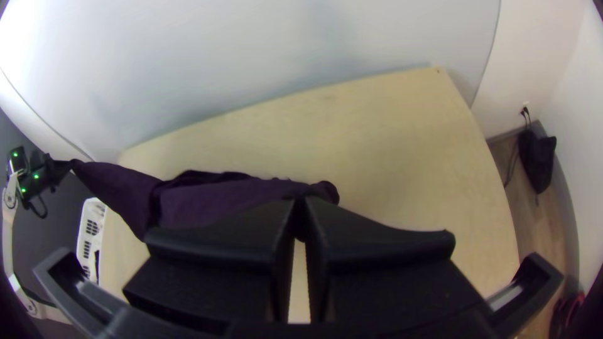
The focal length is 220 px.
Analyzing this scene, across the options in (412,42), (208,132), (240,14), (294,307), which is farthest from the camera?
(208,132)

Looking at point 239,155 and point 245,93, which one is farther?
point 245,93

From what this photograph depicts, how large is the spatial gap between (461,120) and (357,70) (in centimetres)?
30.1

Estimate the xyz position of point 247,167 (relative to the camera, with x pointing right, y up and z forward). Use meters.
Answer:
(-0.121, -0.053, 0.463)

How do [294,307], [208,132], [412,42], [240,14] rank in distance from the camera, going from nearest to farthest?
[294,307] < [240,14] < [412,42] < [208,132]

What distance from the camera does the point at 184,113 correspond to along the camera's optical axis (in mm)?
613

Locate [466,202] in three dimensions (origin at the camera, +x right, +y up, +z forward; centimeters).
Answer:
(28.6, -10.2, 28.5)

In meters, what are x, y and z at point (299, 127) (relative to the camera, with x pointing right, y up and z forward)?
(-0.005, 0.037, 0.476)

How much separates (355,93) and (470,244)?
39.7cm

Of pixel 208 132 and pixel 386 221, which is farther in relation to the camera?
pixel 208 132

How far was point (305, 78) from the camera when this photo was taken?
55.6cm

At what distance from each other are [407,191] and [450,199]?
8.3cm

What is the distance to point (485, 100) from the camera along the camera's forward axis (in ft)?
2.183

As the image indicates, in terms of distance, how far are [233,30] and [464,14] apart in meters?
0.599

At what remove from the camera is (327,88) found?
0.512 metres

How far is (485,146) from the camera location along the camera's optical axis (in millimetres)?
314

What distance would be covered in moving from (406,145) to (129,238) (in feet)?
2.607

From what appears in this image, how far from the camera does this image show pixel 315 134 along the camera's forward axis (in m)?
0.454

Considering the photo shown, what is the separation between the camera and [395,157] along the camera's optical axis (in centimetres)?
37.3

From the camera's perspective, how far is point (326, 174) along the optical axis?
0.400m

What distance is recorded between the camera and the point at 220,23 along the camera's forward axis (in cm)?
40.0

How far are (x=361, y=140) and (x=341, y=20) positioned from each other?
273 mm

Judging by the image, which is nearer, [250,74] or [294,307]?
[294,307]
